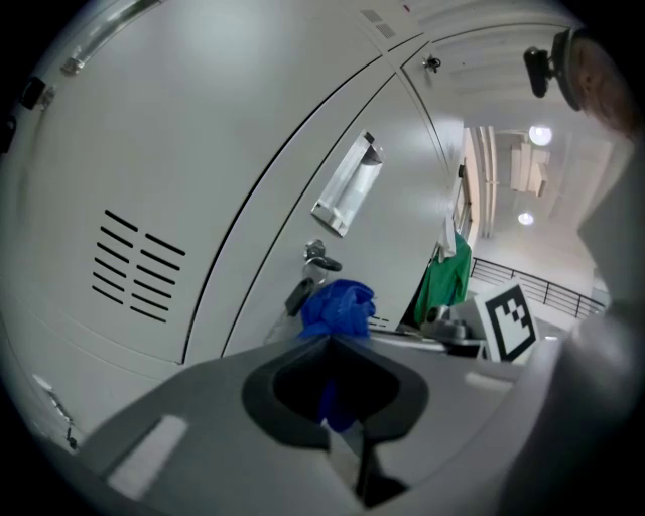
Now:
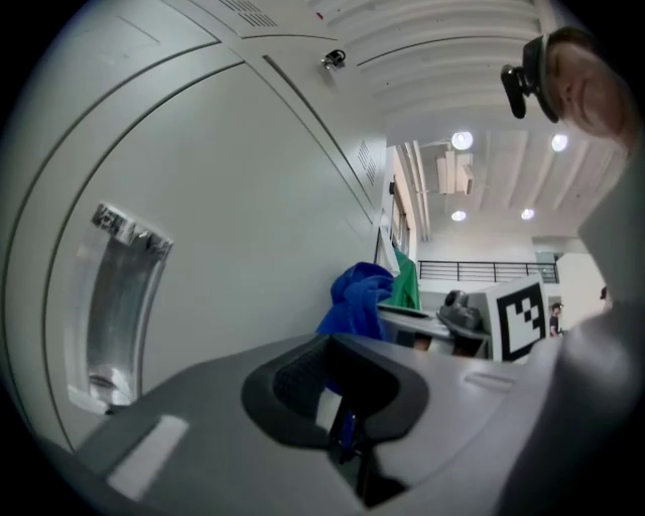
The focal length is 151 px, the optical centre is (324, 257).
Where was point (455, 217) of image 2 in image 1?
[521, 219]
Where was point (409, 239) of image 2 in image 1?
[469, 231]
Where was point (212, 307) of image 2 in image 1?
[391, 192]
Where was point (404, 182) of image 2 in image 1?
[474, 168]
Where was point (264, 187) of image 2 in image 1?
[410, 148]
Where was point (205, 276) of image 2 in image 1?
[392, 177]
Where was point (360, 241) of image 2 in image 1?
[441, 196]
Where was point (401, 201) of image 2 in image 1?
[468, 187]
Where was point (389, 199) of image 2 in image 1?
[457, 182]
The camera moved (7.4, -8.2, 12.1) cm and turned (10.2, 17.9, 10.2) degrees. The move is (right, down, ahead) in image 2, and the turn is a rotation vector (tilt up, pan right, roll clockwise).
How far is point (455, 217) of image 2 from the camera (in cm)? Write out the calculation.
Same point in image 1: (521, 219)
Lens distortion: too large to triangulate
Depth by eye ≈ 432.2 cm
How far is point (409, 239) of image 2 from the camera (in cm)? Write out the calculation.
Same point in image 1: (469, 231)
Lens distortion: too large to triangulate
Depth by eye ≈ 533.5 cm
